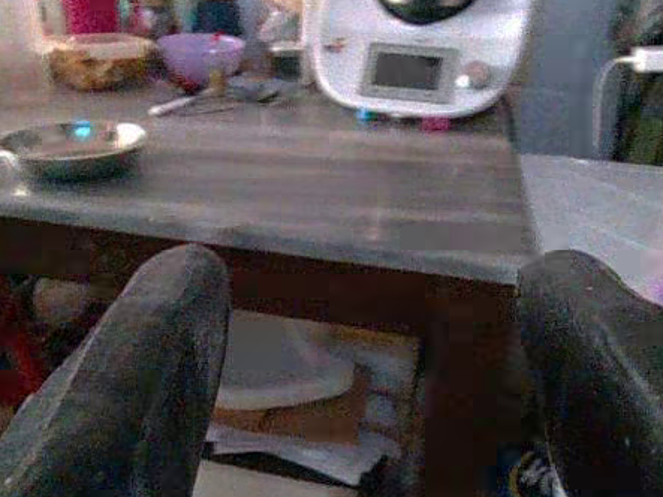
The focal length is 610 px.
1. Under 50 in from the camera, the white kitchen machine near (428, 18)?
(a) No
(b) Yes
b
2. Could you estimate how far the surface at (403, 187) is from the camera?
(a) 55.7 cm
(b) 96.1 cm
a
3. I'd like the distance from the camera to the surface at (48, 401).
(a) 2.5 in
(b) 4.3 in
a
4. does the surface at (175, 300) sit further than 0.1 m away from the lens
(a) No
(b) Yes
a
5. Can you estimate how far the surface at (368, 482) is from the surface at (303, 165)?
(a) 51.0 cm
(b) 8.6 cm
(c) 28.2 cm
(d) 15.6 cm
a
